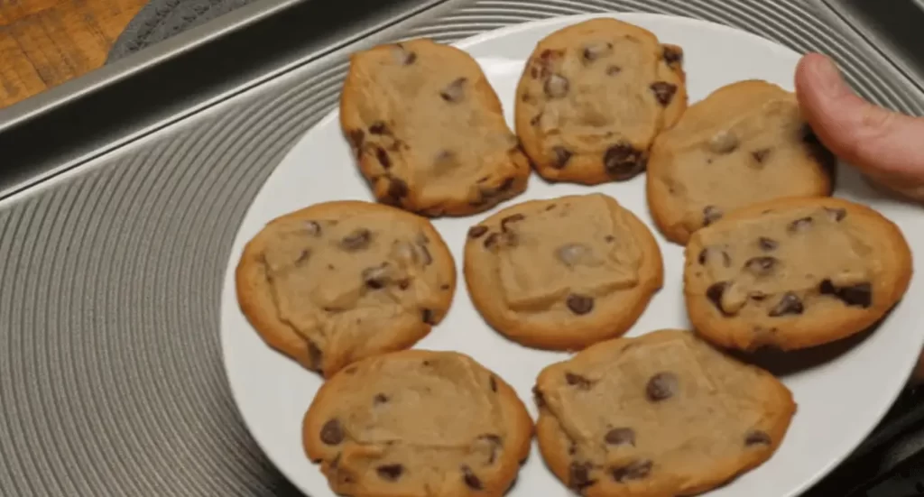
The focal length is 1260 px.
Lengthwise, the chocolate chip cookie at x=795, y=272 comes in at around 72 millimeters.
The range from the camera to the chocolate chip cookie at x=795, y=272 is 399 millimeters.
